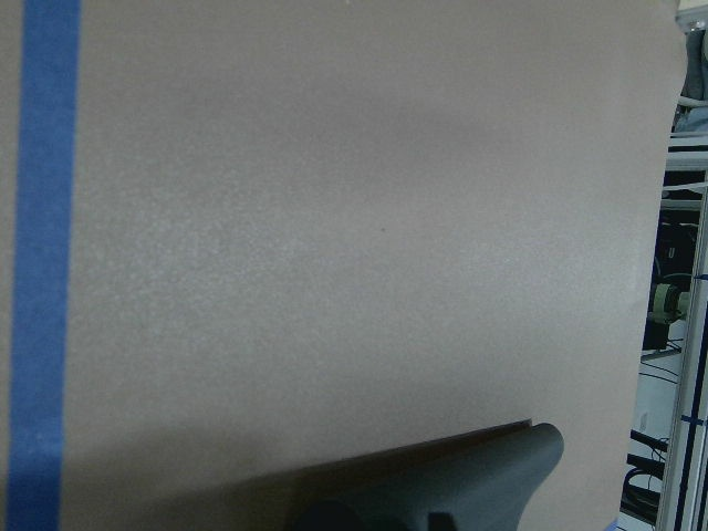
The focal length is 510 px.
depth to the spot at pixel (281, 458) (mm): 159
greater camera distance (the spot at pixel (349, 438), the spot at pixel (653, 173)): spot at pixel (653, 173)
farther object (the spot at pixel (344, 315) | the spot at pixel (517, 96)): spot at pixel (517, 96)
